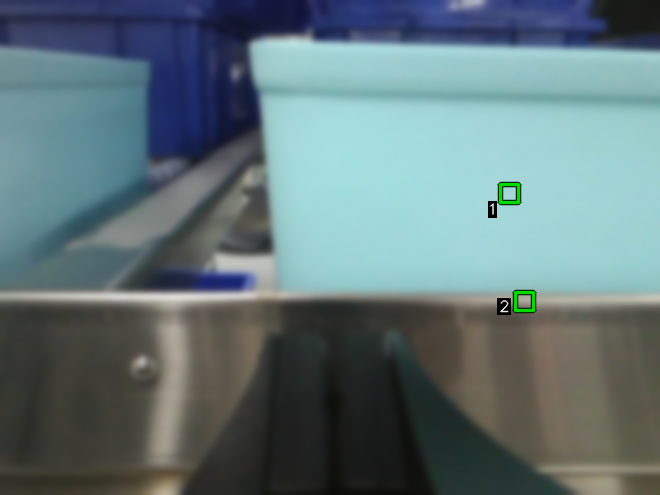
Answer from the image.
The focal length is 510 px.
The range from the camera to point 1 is 8 inches.
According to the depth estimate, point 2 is 8 inches from the camera.
